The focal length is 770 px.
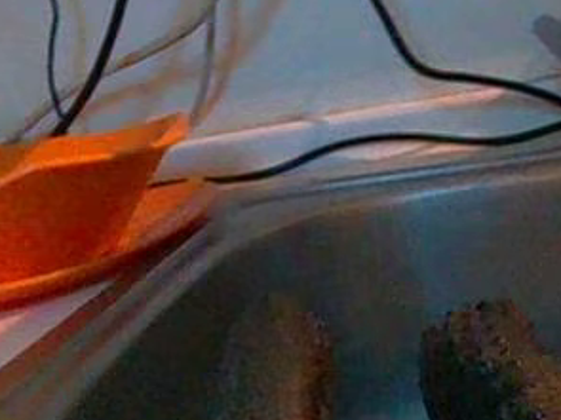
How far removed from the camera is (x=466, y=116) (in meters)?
0.51

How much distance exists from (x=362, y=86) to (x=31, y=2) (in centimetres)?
24.6

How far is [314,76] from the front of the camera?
1.810 feet

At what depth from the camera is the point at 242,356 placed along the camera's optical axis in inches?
3.27

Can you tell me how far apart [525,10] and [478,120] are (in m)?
0.08

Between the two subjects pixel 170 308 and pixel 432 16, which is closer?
pixel 170 308

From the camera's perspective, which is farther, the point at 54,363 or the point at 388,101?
the point at 388,101

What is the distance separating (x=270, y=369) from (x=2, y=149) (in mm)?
462

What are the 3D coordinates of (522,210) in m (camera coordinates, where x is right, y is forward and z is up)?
(0.137, 0.430, 0.000)

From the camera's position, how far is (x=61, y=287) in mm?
370

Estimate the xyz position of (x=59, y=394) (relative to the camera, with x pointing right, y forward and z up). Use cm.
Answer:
(-7.6, 26.4, -6.4)

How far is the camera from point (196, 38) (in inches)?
21.90

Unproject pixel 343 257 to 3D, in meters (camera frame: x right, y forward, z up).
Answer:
(0.037, 0.447, -0.028)

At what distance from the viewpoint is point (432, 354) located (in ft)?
0.31

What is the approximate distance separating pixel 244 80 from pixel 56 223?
23.6cm

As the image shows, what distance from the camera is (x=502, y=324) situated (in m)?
0.09

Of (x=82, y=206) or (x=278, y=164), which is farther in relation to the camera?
(x=278, y=164)

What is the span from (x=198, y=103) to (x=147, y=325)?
0.27 meters

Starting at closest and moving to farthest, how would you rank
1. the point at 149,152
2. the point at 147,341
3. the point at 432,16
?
the point at 147,341, the point at 149,152, the point at 432,16

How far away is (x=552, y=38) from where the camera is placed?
1.423ft

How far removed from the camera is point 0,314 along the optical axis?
353 millimetres

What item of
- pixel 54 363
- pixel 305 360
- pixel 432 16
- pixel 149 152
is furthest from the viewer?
pixel 432 16

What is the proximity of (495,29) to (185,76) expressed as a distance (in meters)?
0.22
